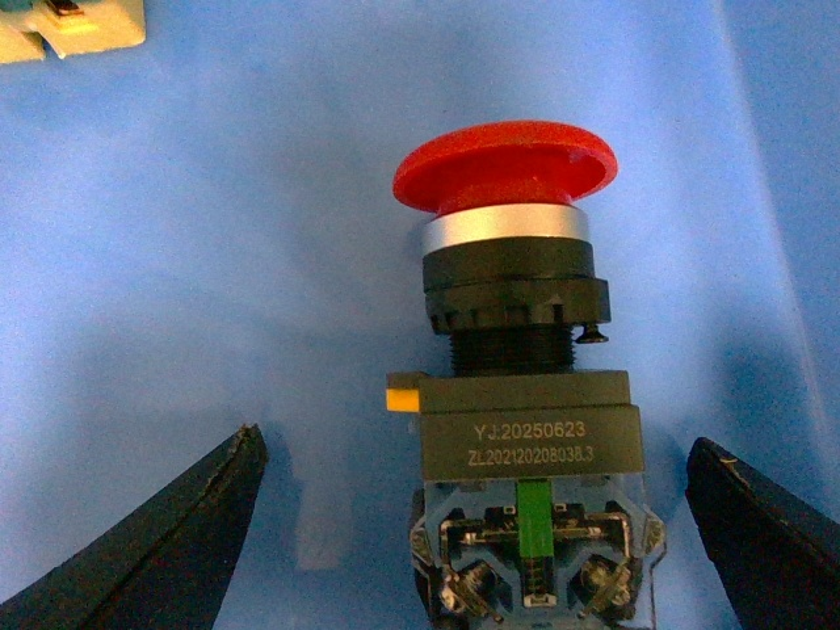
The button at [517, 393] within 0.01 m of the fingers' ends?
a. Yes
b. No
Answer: b.
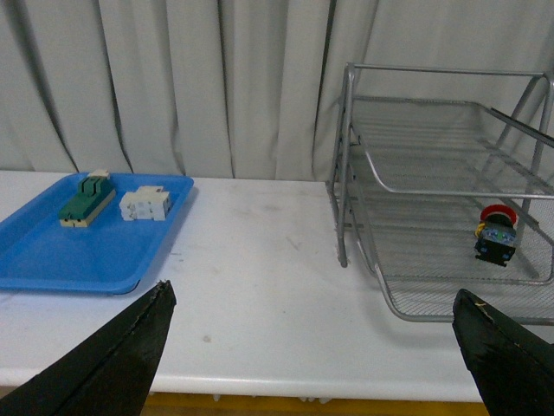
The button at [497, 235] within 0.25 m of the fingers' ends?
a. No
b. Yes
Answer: a.
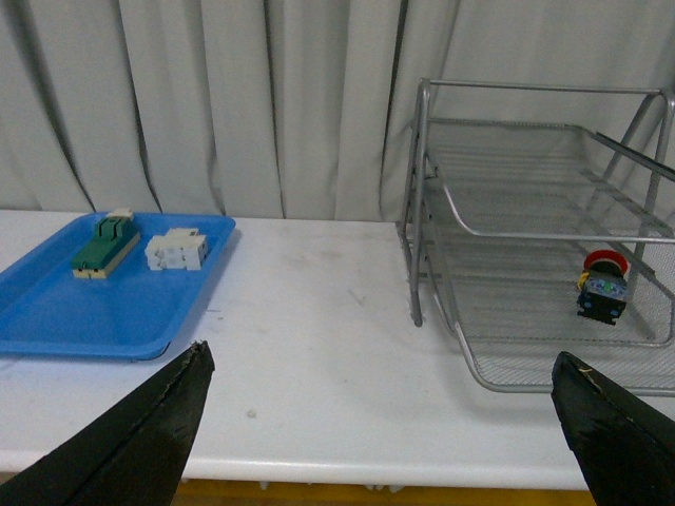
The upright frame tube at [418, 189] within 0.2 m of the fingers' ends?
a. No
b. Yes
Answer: a.
